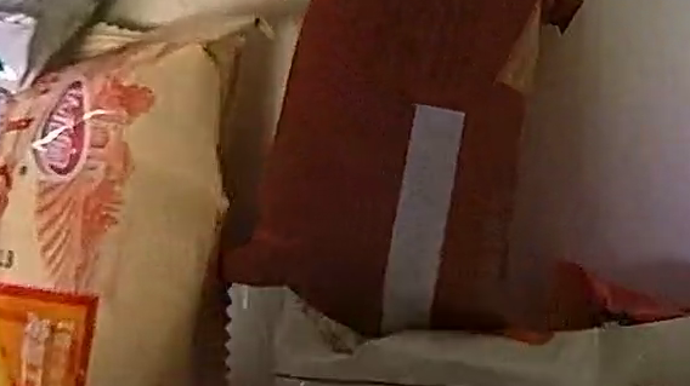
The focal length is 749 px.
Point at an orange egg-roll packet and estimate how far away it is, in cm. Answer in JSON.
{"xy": [70, 284], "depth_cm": 10.7}
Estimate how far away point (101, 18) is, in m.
0.15
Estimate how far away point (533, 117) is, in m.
0.14
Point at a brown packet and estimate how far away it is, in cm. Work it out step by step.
Location: (410, 141)
Edges: (279, 114), (520, 166)
Apparent size = √((520 − 279)² + (166 − 114)²) = 247 px
Physical size ≈ 4.0 cm
Depth = focal length × physical size / apparent size = 749 × 4.0 / 247 = 12.1 cm
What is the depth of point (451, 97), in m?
0.12
